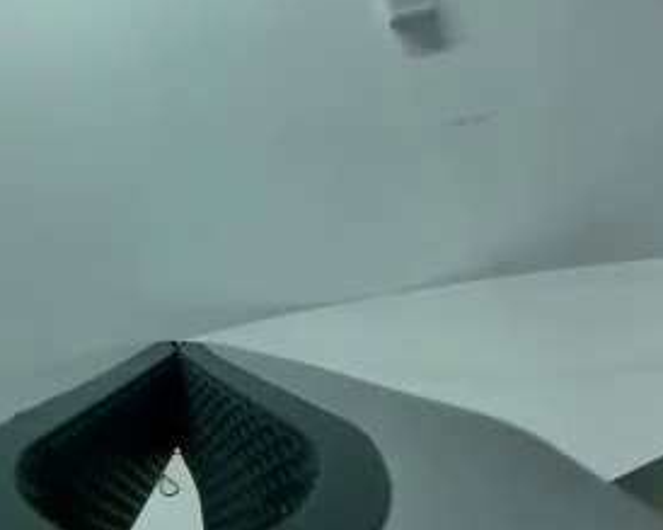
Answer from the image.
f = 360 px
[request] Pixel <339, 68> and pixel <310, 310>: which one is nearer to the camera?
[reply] Pixel <339, 68>.
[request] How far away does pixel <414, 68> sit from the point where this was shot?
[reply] 70.0 centimetres.
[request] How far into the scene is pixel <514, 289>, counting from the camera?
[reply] 75.2 centimetres.
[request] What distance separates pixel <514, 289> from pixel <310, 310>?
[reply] 40.6 centimetres.
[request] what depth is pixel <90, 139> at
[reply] 68.4 centimetres.
